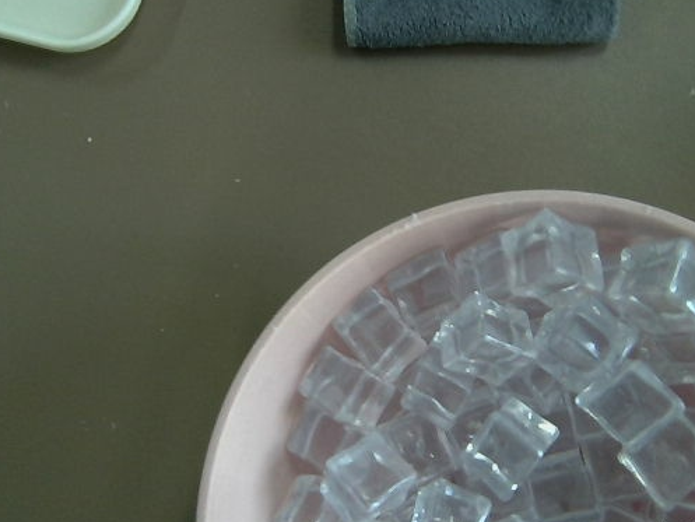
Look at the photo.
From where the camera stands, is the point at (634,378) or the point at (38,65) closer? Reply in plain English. Between the point at (634,378) and the point at (38,65), the one closer to the camera is the point at (634,378).
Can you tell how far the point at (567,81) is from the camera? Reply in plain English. The distance from the camera to the point at (567,81) is 298mm.
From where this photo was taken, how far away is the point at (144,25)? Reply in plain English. The camera is separated from the point at (144,25) by 317mm.
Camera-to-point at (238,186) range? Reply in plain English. Along the camera's viewing axis, the point at (238,186) is 302mm out.
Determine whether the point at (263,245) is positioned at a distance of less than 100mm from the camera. No
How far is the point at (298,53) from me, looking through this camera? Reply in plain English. The point at (298,53) sits 309mm from the camera.
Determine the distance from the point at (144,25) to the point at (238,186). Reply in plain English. The distance from the point at (144,25) to the point at (238,186) is 95mm.
